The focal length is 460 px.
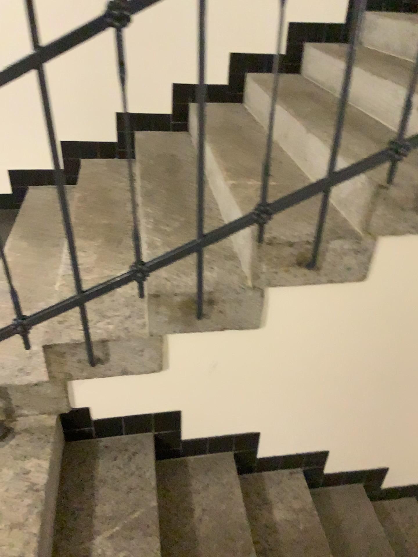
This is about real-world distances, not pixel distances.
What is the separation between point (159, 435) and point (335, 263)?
0.87 metres

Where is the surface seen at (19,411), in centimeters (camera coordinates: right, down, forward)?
(-58, 43, 143)

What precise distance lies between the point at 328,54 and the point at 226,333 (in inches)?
63.7

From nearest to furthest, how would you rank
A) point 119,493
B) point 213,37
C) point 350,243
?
point 350,243 < point 119,493 < point 213,37

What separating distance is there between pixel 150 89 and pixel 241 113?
1.71ft

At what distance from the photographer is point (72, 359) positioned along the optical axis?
135 centimetres

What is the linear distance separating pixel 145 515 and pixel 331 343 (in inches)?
30.7

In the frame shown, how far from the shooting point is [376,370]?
1.63m

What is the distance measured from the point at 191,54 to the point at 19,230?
1.25 metres

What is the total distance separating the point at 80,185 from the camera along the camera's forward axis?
7.47 ft

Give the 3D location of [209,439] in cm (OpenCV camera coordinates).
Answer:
(0, 62, 170)

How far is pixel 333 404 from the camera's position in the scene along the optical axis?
1705 millimetres

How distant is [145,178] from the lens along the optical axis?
6.63 feet

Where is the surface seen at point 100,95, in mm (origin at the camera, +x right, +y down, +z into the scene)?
(-565, -926, 2414)

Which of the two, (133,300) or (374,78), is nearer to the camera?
(133,300)

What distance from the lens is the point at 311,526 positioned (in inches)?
67.9

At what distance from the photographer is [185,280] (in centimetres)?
134

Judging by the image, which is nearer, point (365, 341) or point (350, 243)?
point (350, 243)

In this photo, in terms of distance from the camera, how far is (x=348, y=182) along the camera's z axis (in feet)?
4.47

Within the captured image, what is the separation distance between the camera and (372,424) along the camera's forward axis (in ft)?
5.94

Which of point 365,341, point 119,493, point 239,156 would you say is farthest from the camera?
point 239,156

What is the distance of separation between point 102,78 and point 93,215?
844 mm

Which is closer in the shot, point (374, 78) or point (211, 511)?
point (211, 511)
